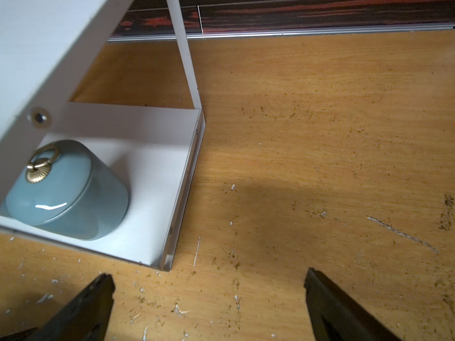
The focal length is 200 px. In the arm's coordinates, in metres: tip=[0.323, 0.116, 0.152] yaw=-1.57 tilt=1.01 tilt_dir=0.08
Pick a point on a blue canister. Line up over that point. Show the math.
Blue canister: at (68, 196)
Where the gripper would land: (223, 293)
Offset right in the image: about -0.117 m
Offset up in the image: about 0.060 m
Image right, in the arm's axes = (cos(yaw), sin(yaw)) = (cos(-1.57), sin(-1.57)) = (0.001, -1.000)
Image up, in the arm's axes = (-sin(yaw), cos(yaw)) = (1.000, 0.001)
Move = offset right * image right + offset up * image up = -0.117 * (0.001, -1.000) + 0.060 * (1.000, 0.001) = (0.060, 0.117) m
Goal = tip + move = (0.323, 0.116) + (0.060, 0.117) = (0.383, 0.233) m
Distance to move = sqrt(0.060^2 + 0.117^2) = 0.131 m
Lined up before moving (within 0.02 m)? 0.131 >= 0.02, so no
